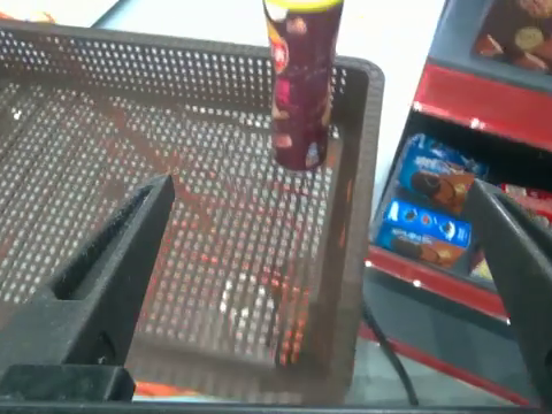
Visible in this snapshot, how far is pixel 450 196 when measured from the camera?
0.661 metres

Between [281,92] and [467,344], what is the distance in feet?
2.958

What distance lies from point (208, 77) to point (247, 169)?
0.124 metres

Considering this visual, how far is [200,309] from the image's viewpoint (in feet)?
1.145

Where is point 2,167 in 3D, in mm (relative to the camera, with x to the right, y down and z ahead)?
(-309, -45, 434)

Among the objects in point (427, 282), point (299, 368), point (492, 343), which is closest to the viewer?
point (299, 368)

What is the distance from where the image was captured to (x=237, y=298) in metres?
0.354

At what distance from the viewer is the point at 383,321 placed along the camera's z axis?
97.5cm

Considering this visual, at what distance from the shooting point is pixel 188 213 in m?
0.403

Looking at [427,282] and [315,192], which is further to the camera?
[427,282]

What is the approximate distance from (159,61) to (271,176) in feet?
0.636

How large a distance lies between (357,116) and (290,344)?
25.6 cm

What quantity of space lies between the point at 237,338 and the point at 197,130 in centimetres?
25.1

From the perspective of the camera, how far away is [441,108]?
33.7 centimetres

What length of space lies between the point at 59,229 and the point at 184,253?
0.450 ft

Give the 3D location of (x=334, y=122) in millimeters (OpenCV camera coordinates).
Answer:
(69, -100, 445)

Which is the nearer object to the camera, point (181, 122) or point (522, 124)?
point (522, 124)

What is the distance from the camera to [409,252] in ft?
2.049

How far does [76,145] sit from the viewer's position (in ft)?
1.477

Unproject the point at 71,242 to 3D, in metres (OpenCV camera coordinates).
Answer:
(-0.210, 0.036, 0.392)

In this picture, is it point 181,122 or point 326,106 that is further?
point 181,122

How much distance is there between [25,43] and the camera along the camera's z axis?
0.458 meters

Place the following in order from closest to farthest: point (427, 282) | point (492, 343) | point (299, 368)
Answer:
point (299, 368) < point (427, 282) < point (492, 343)
